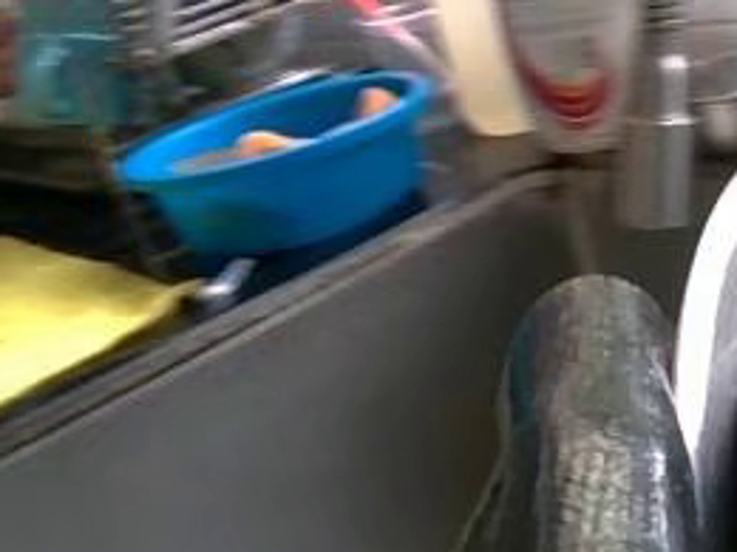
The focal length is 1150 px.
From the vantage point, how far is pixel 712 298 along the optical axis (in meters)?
0.10

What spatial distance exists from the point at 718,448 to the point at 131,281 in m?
0.55

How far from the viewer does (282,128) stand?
0.69 meters

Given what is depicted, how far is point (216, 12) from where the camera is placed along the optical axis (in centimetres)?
71.7

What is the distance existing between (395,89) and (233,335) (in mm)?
189

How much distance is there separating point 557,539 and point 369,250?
0.51 metres

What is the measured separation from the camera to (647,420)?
0.229ft

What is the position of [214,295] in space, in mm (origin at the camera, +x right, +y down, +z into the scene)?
(-71, 10, 556)

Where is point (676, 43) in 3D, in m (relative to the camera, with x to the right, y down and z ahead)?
(0.091, -0.069, 0.332)

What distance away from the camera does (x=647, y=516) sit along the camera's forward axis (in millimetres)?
61

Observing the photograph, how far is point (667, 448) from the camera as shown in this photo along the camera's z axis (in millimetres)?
69

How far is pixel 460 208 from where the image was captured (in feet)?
1.96

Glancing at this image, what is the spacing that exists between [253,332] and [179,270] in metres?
0.09

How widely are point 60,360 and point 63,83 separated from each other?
265 mm

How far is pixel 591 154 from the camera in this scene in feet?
1.97

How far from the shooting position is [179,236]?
627 mm

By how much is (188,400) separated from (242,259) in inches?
3.92

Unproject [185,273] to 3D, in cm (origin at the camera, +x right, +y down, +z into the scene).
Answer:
(-9.0, 0.0, 60.2)
